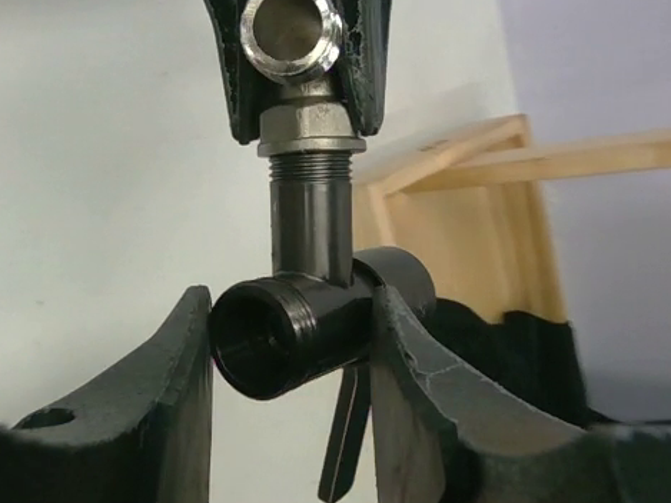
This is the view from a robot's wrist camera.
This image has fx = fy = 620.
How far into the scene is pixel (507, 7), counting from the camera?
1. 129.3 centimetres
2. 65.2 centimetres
2
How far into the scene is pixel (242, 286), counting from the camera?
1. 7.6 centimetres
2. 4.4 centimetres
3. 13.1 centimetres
3
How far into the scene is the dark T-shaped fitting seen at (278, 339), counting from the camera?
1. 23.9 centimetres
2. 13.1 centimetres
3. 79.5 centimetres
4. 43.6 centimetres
2
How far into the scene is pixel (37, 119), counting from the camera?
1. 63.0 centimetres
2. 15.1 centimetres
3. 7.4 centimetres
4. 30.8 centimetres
4
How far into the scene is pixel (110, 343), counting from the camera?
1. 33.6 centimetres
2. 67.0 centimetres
1
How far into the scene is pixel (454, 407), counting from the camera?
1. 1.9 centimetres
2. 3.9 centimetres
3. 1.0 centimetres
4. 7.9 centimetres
4
